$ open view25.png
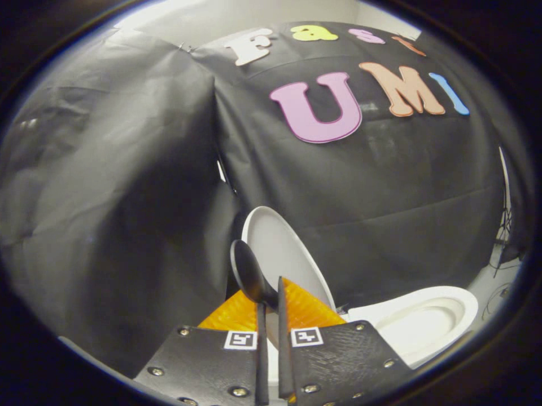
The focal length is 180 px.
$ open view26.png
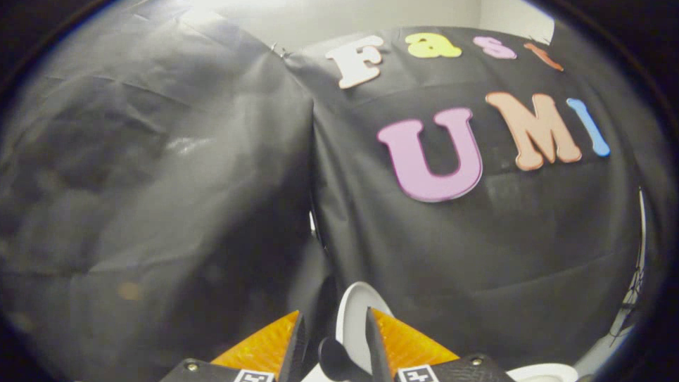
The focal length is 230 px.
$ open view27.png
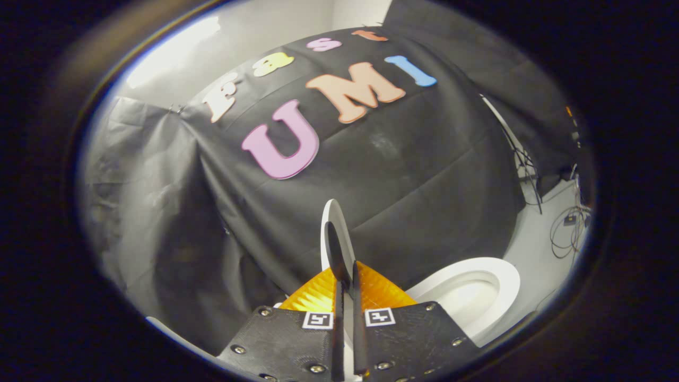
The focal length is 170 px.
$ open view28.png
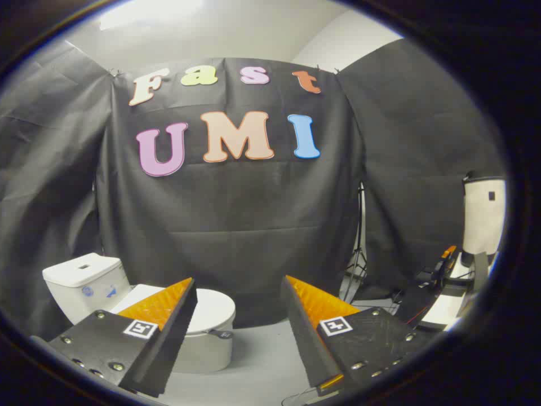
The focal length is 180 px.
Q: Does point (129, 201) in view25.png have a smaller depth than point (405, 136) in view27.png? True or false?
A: True
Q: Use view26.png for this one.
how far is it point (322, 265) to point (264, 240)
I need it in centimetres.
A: 19 centimetres
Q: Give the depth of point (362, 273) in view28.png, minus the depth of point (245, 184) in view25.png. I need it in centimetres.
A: 61 centimetres
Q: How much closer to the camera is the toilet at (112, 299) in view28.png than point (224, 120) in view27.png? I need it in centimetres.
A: 26 centimetres
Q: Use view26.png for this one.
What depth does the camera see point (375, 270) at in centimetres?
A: 68 centimetres
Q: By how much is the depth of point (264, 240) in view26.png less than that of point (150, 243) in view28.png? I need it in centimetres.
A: 38 centimetres
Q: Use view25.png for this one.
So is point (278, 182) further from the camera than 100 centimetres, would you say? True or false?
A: False
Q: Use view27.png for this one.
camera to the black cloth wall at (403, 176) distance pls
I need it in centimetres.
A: 63 centimetres
